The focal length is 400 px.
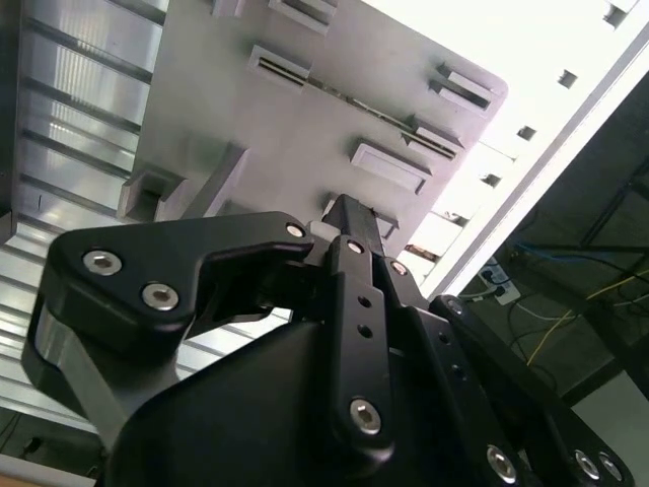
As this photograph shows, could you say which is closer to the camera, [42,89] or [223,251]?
[223,251]

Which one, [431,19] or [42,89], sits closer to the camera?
[431,19]

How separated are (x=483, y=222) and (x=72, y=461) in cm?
259.1

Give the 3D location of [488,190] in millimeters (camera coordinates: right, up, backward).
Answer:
(126, 38, -306)

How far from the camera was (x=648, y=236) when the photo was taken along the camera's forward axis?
122.3cm

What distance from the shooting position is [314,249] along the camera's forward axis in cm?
12.4

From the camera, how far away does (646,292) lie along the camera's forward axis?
1321 mm

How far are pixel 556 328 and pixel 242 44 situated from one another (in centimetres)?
155.3

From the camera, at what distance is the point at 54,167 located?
310mm

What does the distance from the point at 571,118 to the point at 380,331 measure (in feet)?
0.870

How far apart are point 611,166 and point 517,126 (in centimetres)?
110.7

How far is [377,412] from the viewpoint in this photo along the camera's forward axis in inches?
2.68

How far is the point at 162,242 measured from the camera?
0.285 ft

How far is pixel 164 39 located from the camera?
0.254 meters

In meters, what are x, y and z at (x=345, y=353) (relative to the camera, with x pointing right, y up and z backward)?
(0.004, -0.022, -0.077)

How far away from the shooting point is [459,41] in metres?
0.251

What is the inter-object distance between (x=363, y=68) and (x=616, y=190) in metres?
1.237

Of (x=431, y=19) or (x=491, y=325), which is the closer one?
(x=431, y=19)

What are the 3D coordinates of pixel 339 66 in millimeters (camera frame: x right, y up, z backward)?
(10, 111, -256)

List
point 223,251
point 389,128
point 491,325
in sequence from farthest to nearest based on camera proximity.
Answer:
point 491,325
point 389,128
point 223,251

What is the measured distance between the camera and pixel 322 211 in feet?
1.024

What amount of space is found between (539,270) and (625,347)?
0.308 metres

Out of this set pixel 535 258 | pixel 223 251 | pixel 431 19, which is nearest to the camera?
pixel 223 251
